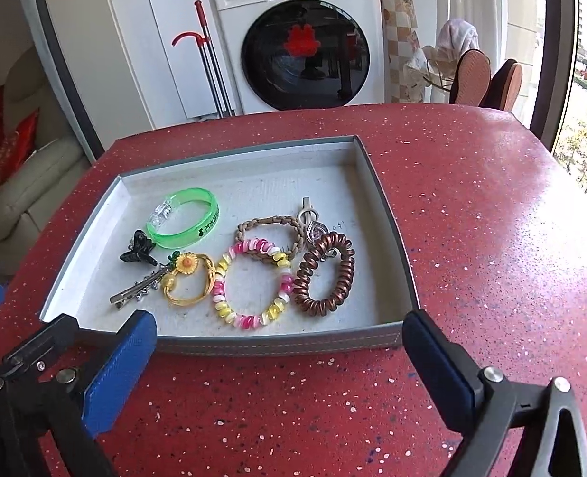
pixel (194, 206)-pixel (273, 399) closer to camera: pixel (273, 399)
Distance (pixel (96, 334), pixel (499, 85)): 37.9 in
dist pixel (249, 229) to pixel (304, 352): 4.9 in
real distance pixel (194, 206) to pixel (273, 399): 8.2 in
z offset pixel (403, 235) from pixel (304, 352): 2.5 in
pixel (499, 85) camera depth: 22.8 in
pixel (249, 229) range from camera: 10.1 in
